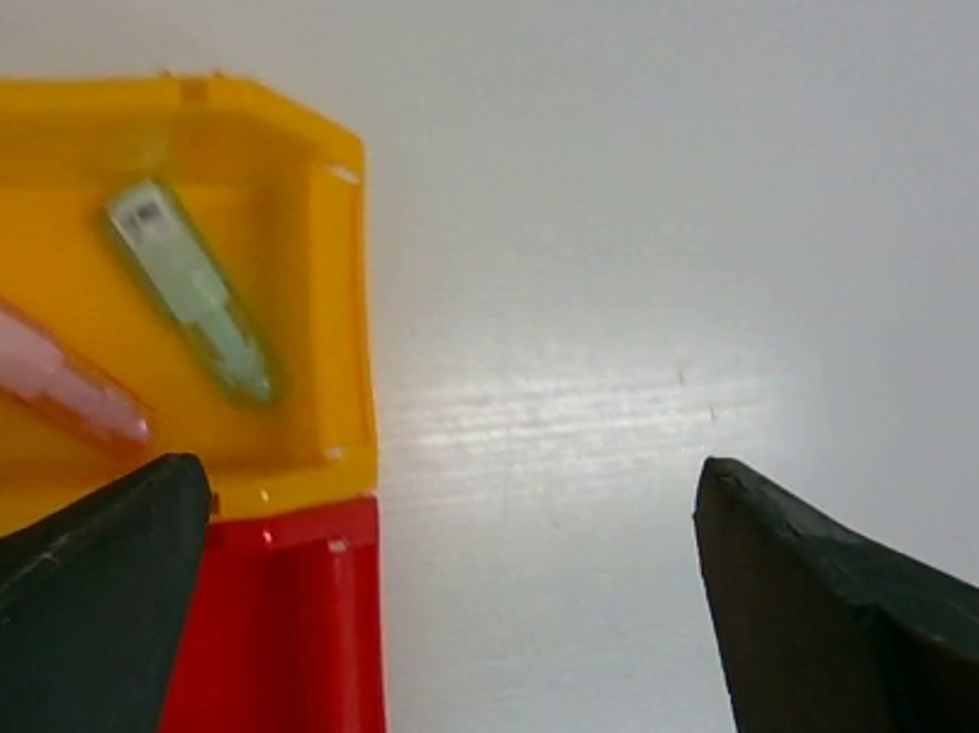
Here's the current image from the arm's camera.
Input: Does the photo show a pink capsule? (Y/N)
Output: Y
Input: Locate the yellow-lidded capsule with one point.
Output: I'd need a view that shows the yellow-lidded capsule, and this one doesn't.
